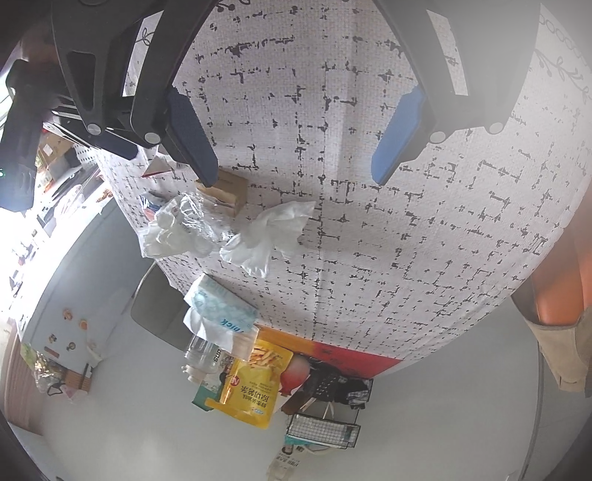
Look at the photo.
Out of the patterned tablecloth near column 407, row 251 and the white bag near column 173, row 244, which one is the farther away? the white bag
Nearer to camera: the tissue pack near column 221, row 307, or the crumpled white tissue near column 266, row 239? the crumpled white tissue
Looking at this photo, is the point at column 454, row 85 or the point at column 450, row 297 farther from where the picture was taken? the point at column 450, row 297
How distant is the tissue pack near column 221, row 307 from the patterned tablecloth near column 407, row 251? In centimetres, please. 35.1cm
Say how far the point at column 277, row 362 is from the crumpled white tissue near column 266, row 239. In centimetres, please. 56.8cm
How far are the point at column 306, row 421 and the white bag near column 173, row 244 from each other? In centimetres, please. 77.6cm
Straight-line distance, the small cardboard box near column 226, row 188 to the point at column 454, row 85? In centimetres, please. 20.2cm
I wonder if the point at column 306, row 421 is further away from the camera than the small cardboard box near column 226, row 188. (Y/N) Y
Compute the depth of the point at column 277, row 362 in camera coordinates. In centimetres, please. 63.7cm
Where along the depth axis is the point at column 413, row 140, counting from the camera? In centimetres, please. 7.3cm
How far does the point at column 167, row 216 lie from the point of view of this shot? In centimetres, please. 25.5cm
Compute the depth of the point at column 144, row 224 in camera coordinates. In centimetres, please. 36.9cm
